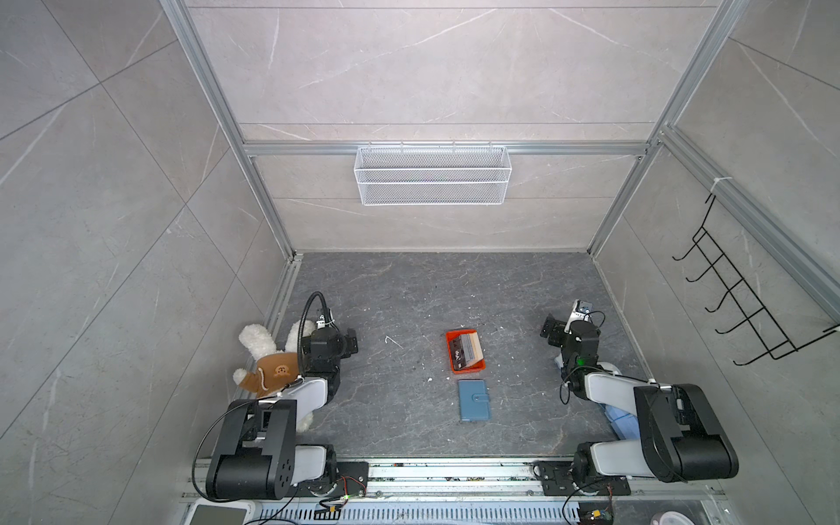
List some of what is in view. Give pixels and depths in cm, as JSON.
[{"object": "blue leather card holder", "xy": [475, 403], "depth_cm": 85.5}, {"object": "red plastic tray", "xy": [451, 335], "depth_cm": 95.9}, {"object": "round mint alarm clock", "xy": [607, 365], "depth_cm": 90.4}, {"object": "aluminium frame rails", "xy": [640, 147], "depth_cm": 94.8}, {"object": "black wire hook rack", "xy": [757, 317], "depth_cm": 65.2}]
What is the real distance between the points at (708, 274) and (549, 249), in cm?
54.9
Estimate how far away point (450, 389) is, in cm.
89.3
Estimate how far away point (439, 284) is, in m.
1.135
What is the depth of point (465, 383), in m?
0.897
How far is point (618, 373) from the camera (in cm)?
89.4
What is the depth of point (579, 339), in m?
0.699
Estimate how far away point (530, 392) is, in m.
0.890
